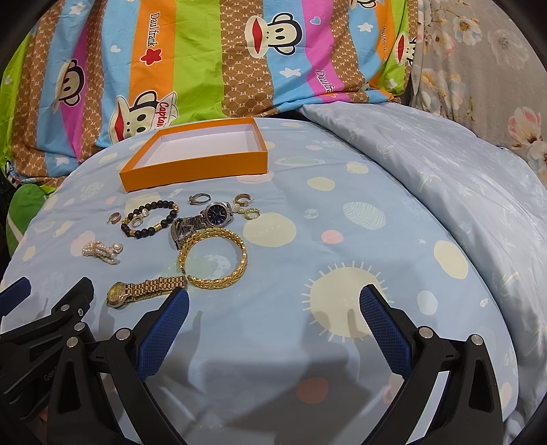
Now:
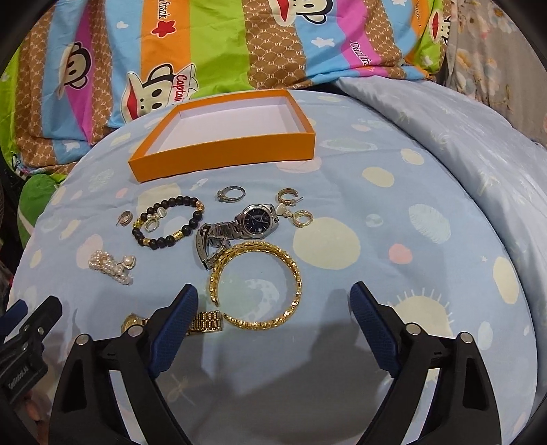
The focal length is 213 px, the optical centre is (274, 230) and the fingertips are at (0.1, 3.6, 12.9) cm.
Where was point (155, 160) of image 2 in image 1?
[141, 173]
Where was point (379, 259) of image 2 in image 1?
[313, 240]
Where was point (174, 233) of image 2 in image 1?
[154, 225]
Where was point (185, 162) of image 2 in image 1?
[165, 175]
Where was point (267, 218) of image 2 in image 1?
[224, 212]
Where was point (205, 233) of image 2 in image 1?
[178, 224]
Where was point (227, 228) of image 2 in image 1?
[194, 220]
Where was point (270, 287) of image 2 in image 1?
[224, 260]
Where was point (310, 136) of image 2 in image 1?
[264, 154]
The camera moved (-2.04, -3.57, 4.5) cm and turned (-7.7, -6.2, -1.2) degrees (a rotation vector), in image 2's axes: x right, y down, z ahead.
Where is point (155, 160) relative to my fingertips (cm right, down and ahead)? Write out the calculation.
Same point in image 1: (141, 173)
Lens distortion: too large to triangulate
Estimated depth ≈ 19.3 cm
Right of the camera ≈ -12.8 cm
Down from the camera ≈ -7.5 cm
Offset = (right, down, depth) - fingertips = (-12.8, -7.5, 19.3) - (0.1, 3.6, 12.9) = (-12.9, -11.1, 6.4) cm
Between the fingers? no
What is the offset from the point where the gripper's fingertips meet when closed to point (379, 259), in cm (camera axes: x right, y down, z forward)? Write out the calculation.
Same point in image 1: (313, 240)
Lens distortion: small
Corrected for the turn = (313, 240) rotated by (7.7, 6.2, 1.2) degrees = (338, 212)
Shift in y = 212 - 259 = -47 px
Pixels from centre = 212 - 230 = -18 px
Depth = (focal length * move down - pixels from centre * move ahead) / shift = (213 * (-3.57) - (-18) * 4.5) / (-47) = (-760.41 - (-81)) / (-47) = -679.41 / (-47) = 14.5 cm
Right of the camera ≈ 7.9 cm
Down from the camera ≈ 2.2 cm
Offset = (right, down, depth) - fingertips = (7.9, 2.2, 14.5) - (0.1, 3.6, 12.9) = (7.8, -1.4, 1.6) cm
Between the fingers? no
